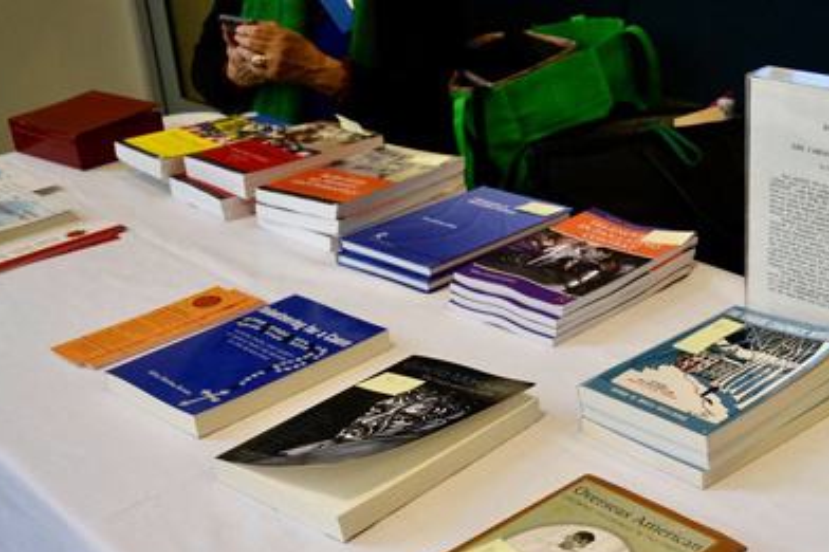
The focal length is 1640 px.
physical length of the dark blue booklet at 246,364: 0.22 meters
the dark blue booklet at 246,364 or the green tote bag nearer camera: The dark blue booklet
